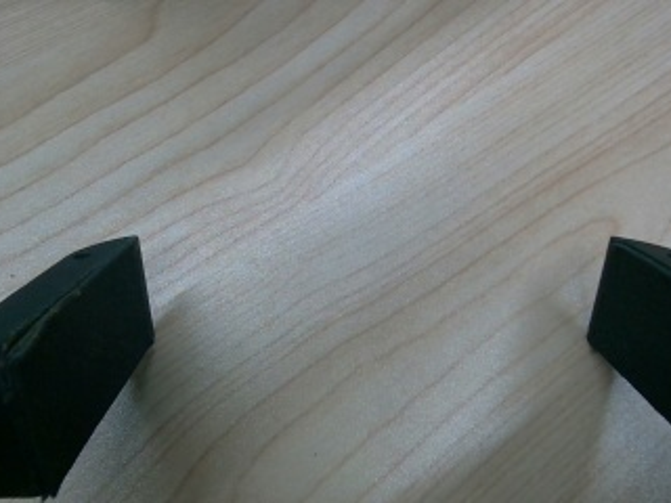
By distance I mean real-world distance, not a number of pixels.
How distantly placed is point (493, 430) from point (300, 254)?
0.058 metres

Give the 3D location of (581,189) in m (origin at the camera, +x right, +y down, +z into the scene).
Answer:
(0.066, -0.017, 0.122)

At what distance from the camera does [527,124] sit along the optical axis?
0.131m

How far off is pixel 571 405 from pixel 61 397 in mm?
97

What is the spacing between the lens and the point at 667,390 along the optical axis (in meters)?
0.072

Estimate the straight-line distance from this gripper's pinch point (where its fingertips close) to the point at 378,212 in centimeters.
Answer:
1.4

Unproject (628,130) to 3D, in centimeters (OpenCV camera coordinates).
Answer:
(8.4, -3.5, 13.1)

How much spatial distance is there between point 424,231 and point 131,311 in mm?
70

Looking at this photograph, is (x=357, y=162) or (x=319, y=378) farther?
(x=357, y=162)

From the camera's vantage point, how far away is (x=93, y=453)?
9.2cm

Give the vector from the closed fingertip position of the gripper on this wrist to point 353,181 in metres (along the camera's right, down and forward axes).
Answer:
(-0.005, -0.021, 0.011)

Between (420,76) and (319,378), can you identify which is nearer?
(319,378)

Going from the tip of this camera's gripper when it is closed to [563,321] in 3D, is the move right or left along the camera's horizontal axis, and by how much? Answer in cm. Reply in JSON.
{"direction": "right", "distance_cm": 4.4}

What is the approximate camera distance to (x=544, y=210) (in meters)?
0.119

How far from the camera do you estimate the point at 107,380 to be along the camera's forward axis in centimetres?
7.4

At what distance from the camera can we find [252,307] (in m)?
0.107

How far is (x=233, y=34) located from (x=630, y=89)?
0.409 ft

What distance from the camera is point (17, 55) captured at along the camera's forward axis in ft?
0.464

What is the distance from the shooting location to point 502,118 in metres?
0.132

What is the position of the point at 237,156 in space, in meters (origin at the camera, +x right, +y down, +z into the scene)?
(-0.027, -0.026, 0.125)

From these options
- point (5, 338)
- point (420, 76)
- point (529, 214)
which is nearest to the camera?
point (5, 338)

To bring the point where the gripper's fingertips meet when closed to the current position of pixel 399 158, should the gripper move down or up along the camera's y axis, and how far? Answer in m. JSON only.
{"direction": "up", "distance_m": 0.028}

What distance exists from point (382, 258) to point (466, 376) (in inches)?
1.31

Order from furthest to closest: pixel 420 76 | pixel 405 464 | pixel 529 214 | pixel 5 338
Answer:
pixel 420 76 > pixel 529 214 > pixel 405 464 > pixel 5 338

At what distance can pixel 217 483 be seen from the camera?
91mm

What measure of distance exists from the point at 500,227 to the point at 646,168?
0.156 feet
